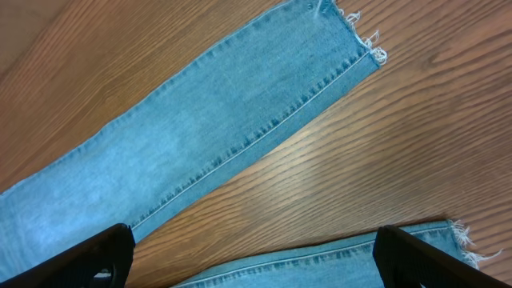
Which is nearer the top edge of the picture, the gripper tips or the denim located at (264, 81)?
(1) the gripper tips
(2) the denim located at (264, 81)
(2)
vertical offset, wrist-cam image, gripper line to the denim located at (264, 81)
0.005 m up
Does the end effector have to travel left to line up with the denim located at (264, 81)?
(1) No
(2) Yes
(1)
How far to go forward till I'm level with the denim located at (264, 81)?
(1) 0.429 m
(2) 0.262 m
(2)
